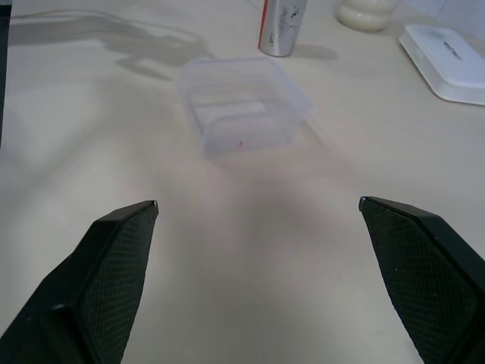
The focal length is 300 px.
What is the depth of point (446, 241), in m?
0.066
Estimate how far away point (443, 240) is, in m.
0.066
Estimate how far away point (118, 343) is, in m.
0.069
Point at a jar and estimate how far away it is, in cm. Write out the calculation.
Position in the image: (366, 15)
Edge pixels: (339, 15), (391, 15)
Apparent span = 391 - 339 = 52 px
Physical span ≈ 9.0 cm
Distance from the camera = focal length × physical span / apparent span = 300 × 9.0 / 52 = 51.9 cm
